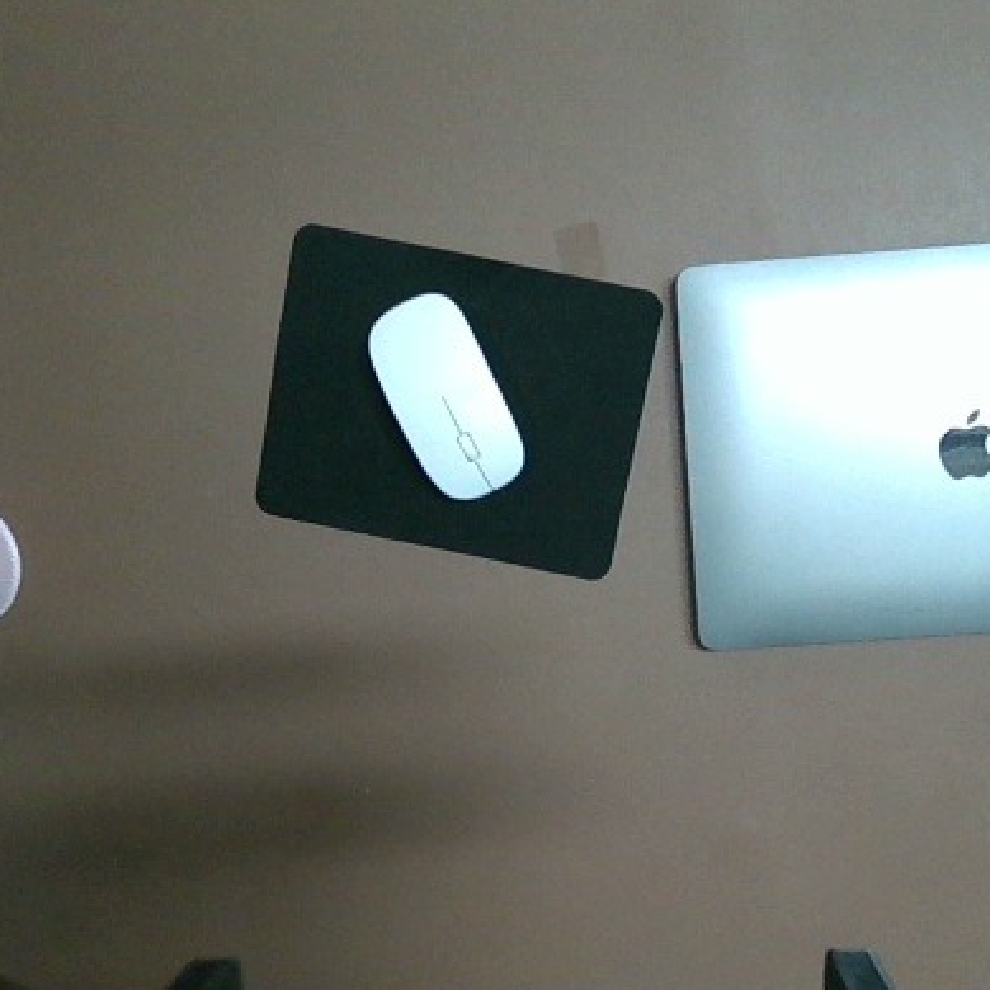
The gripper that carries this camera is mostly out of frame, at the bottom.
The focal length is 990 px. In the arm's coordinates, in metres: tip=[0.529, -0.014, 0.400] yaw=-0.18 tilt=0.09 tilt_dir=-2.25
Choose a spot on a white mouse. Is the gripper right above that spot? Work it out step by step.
White mouse: at (437, 384)
Spot straight below the gripper: (615, 594)
Error right in the picture ≈ -0.093 m
Error up in the picture ≈ 0.117 m
Picture right, in the arm's axes = (cos(yaw), sin(yaw)) = (cos(-0.18), sin(-0.18)) = (0.984, -0.179)
Picture up, in the arm's axes = (-sin(yaw), cos(yaw)) = (0.179, 0.984)
Move = error right × picture right + error up × picture up = -0.093 × (0.984, -0.179) + 0.117 × (0.179, 0.984) = (-0.071, 0.132) m
New position = tip + move = (0.529, -0.014) + (-0.071, 0.132) = (0.458, 0.118) m
Distance to move = √((-0.071)² + 0.132²) = 0.150 m
Lined up (within 0.02 m)? 0.150 ≥ 0.02, so no
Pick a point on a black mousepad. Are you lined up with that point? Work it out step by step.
Black mousepad: at (569, 341)
Spot straight below the gripper: (615, 594)
Error right in the picture ≈ -0.022 m
Error up in the picture ≈ 0.140 m
Picture right, in the arm's axes = (cos(yaw), sin(yaw)) = (cos(-0.18), sin(-0.18)) = (0.984, -0.179)
Picture up, in the arm's axes = (-sin(yaw), cos(yaw)) = (0.179, 0.984)
Move = error right × picture right + error up × picture up = -0.022 × (0.984, -0.179) + 0.140 × (0.179, 0.984) = (0.003, 0.142) m
New position = tip + move = (0.529, -0.014) + (0.003, 0.142) = (0.532, 0.128) m
Distance to move = √(0.003² + 0.142²) = 0.142 m
Lined up (within 0.02 m)? 0.142 ≥ 0.02, so no
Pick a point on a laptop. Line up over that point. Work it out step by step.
Laptop: at (945, 440)
Spot straight below the gripper: (615, 594)
Error right in the picture ≈ 0.181 m
Error up in the picture ≈ 0.083 m
Picture right, in the arm's axes = (cos(yaw), sin(yaw)) = (cos(-0.18), sin(-0.18)) = (0.984, -0.179)
Picture up, in the arm's axes = (-sin(yaw), cos(yaw)) = (0.179, 0.984)
Move = error right × picture right + error up × picture up = 0.181 × (0.984, -0.179) + 0.083 × (0.179, 0.984) = (0.193, 0.049) m
New position = tip + move = (0.529, -0.014) + (0.193, 0.049) = (0.722, 0.035) m
Distance to move = √(0.193² + 0.049²) = 0.199 m
Lined up already (within 0.02 m)? 0.199 ≥ 0.02, so no
